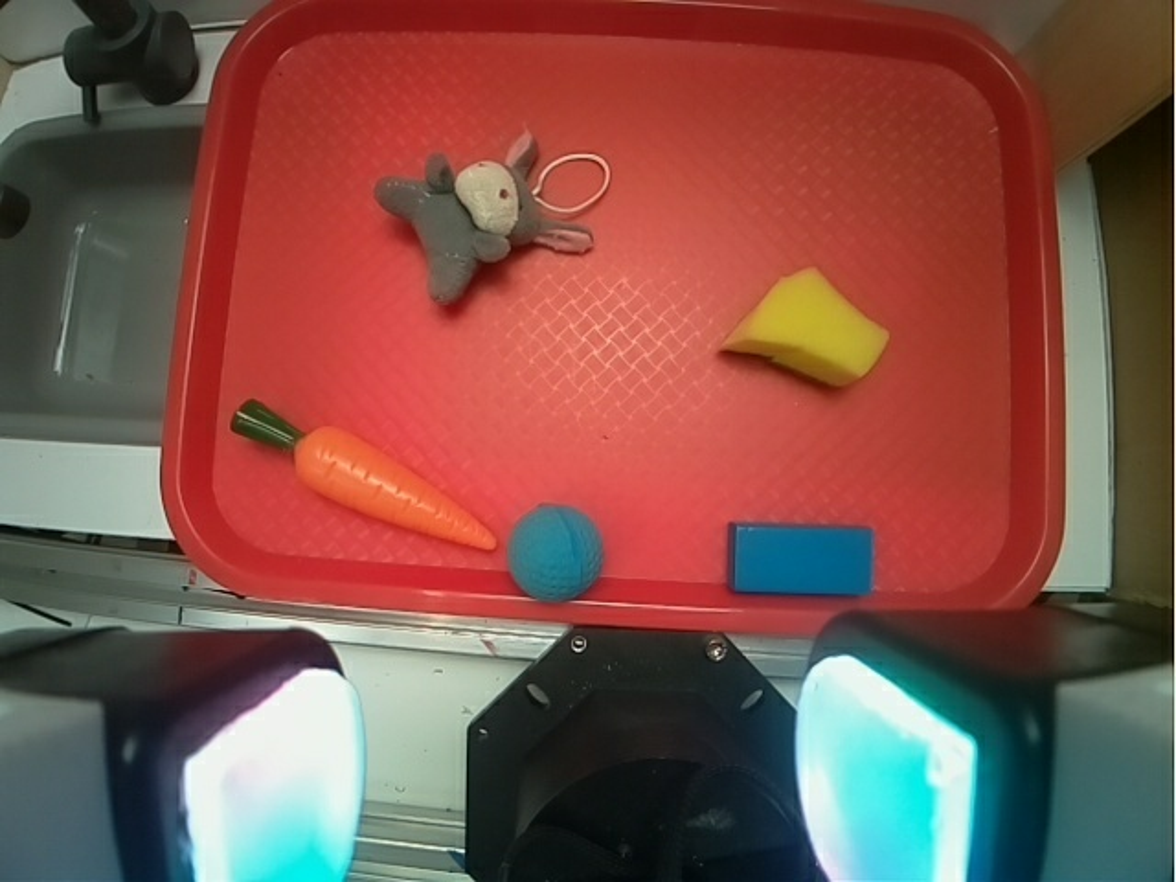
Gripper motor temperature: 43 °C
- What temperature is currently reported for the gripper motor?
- The gripper motor temperature is reported as 43 °C.
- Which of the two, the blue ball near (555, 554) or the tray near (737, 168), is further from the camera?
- The tray.
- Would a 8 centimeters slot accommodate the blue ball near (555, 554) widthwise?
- Yes.
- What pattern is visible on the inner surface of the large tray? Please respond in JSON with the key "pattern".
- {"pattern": "embossed basket-weave texture"}
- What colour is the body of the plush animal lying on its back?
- Grey
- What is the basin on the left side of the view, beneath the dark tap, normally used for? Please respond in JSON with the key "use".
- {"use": "washing items and draining water"}
